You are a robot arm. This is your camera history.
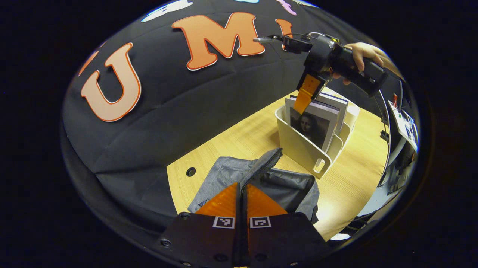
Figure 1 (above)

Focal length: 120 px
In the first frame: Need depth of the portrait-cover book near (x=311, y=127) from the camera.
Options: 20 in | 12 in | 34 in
12 in
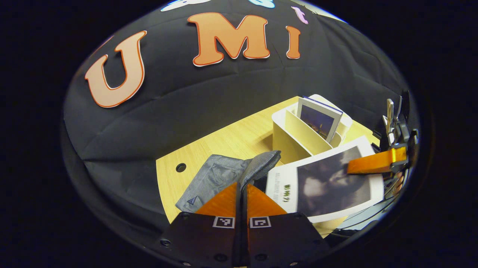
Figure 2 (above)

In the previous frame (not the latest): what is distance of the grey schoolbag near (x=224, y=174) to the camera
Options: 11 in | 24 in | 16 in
16 in
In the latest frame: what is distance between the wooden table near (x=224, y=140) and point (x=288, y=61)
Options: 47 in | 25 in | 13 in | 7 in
25 in
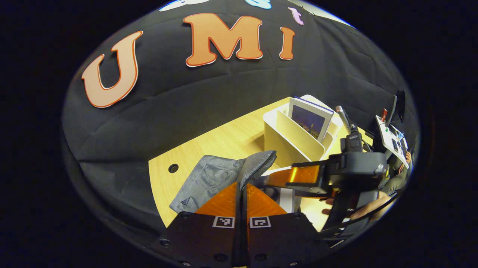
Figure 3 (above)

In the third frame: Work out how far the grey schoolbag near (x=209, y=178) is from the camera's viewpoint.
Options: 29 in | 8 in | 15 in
15 in
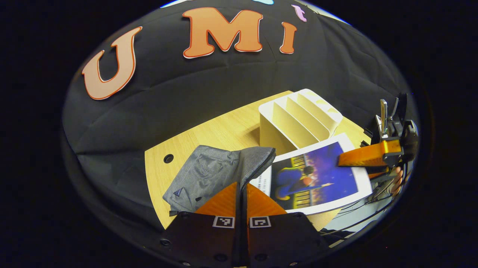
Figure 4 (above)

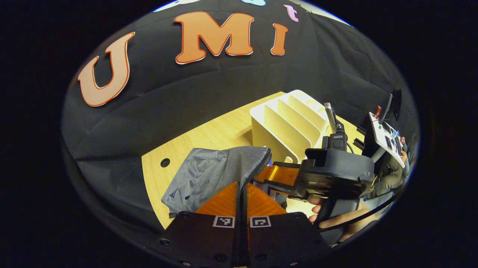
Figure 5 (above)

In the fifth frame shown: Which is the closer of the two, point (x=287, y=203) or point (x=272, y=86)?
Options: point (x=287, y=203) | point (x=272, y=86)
point (x=287, y=203)
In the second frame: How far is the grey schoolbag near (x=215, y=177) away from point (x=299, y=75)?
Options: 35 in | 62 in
35 in
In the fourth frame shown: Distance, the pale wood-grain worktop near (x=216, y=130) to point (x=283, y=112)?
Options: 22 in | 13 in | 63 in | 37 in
13 in
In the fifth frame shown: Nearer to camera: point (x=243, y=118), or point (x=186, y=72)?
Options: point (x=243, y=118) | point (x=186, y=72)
point (x=186, y=72)
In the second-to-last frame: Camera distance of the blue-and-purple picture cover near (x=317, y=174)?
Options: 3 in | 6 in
6 in
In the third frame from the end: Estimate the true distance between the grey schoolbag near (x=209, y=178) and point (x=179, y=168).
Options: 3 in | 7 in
7 in
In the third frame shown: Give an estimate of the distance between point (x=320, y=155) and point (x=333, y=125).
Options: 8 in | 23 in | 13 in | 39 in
8 in
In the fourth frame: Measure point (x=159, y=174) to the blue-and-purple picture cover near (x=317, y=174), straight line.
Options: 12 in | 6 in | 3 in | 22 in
22 in
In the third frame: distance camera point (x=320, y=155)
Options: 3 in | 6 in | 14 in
14 in
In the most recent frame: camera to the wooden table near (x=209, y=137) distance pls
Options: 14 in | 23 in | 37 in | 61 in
23 in
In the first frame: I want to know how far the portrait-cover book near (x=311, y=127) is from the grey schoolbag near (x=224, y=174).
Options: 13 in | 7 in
13 in
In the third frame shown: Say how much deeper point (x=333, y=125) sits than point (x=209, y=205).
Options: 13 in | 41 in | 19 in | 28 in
13 in
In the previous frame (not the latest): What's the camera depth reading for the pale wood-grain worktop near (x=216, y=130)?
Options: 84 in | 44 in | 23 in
23 in
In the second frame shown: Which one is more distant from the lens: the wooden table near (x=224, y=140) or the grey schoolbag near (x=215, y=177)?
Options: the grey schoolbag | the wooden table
the wooden table
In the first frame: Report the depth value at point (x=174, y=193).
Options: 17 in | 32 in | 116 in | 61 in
17 in
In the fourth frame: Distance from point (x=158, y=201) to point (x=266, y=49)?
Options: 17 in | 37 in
37 in
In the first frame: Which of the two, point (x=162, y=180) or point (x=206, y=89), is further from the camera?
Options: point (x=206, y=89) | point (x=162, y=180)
point (x=162, y=180)
